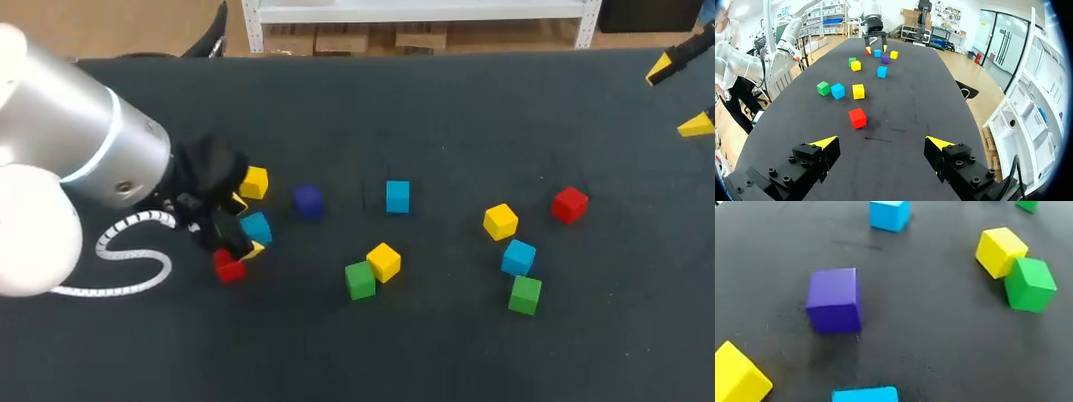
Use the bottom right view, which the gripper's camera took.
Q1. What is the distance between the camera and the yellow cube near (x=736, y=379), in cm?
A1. 11.3 cm

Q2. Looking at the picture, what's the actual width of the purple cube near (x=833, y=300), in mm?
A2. 32 mm

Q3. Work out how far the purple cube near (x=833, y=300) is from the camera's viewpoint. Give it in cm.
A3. 13.4 cm

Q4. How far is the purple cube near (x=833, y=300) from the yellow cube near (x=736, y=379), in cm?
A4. 7.1 cm

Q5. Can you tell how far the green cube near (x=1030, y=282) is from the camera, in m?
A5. 0.130 m

